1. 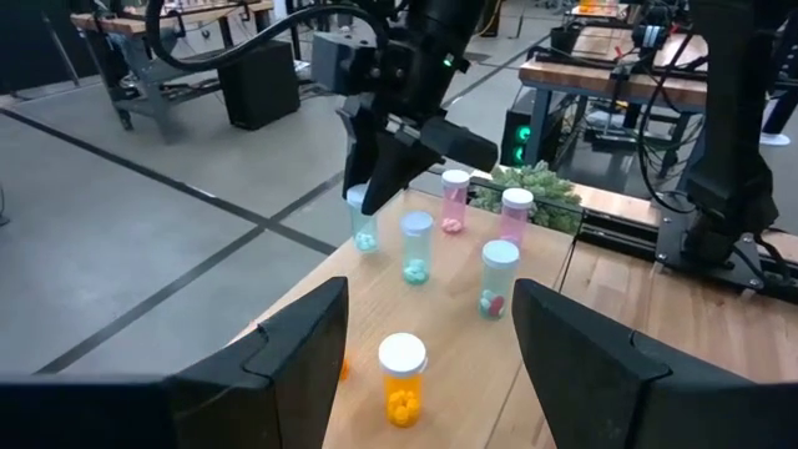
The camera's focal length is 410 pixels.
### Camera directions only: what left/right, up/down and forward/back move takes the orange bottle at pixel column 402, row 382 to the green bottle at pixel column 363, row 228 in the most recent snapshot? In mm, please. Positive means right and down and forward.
-35, -87, 144

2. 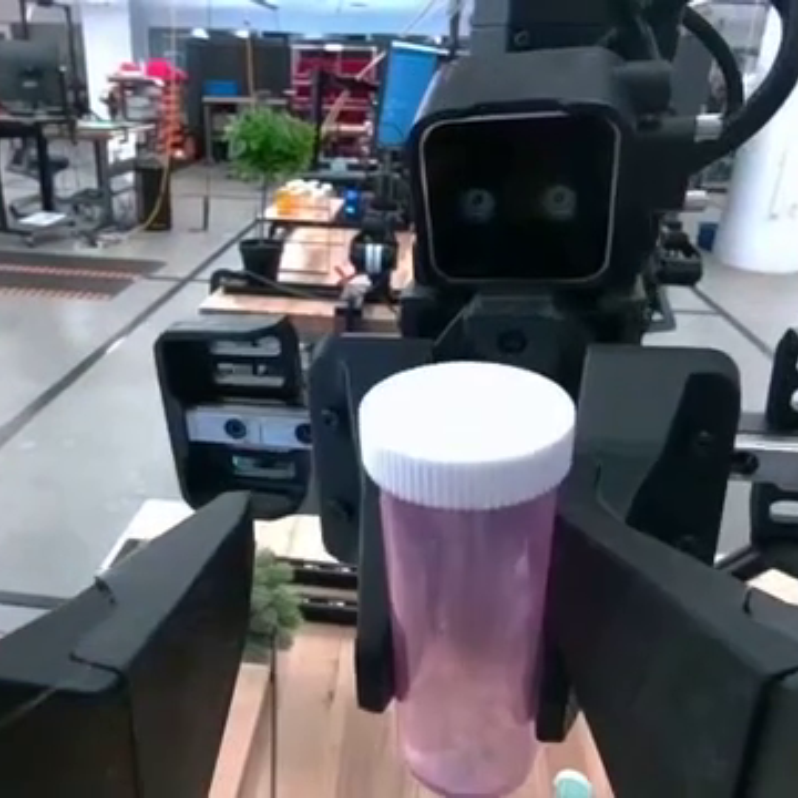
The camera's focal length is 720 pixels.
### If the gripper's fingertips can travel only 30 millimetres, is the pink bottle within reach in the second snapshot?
yes

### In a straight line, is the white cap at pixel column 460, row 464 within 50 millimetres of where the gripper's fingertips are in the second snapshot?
yes

